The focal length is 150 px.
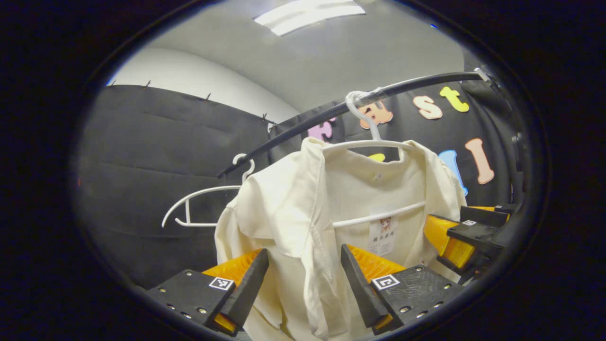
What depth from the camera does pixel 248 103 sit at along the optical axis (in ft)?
5.499

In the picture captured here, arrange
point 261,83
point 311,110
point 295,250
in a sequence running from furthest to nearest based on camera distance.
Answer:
1. point 261,83
2. point 311,110
3. point 295,250

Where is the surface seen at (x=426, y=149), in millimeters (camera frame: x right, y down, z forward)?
(188, -38, 172)

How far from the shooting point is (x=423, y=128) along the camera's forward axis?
677 mm

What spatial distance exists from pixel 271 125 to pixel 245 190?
154.1cm

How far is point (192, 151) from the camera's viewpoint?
30.81 inches

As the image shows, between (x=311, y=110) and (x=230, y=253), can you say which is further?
(x=311, y=110)

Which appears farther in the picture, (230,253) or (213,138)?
(213,138)

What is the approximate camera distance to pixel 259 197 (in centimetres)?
12.2

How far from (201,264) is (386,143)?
1.050 meters

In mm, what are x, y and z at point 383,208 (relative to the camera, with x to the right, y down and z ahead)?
(106, 54, 173)

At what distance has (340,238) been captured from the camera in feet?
0.506

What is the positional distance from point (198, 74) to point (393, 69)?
8.471 feet

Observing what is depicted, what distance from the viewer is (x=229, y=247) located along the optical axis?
12.4 cm

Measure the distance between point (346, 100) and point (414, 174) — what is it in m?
0.160

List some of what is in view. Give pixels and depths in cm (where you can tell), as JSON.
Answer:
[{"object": "cream shirt", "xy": [293, 222], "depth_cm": 9.7}, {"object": "dark rail", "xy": [303, 124], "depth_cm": 24.8}, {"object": "empty white hanger", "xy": [199, 203]}]

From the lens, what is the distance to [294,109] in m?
2.654

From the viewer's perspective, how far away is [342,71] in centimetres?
172.6
